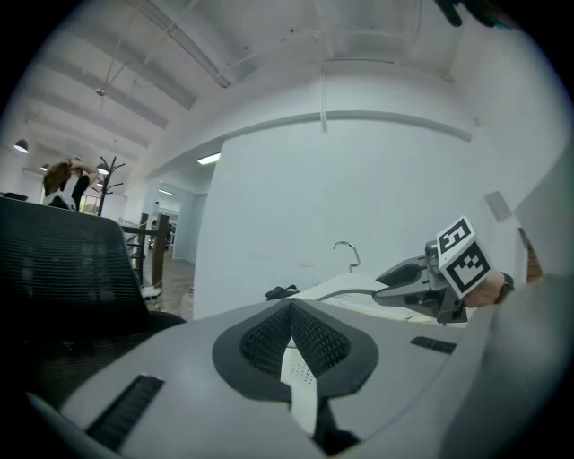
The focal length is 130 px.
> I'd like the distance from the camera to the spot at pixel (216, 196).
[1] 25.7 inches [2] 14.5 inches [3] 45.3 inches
3
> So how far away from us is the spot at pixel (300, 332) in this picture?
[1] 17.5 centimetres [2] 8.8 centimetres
2
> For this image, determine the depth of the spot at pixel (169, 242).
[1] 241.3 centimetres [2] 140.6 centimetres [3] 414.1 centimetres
3
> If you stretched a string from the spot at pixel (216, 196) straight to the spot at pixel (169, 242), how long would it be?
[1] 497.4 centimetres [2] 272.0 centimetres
1
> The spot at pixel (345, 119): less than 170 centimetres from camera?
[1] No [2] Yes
2
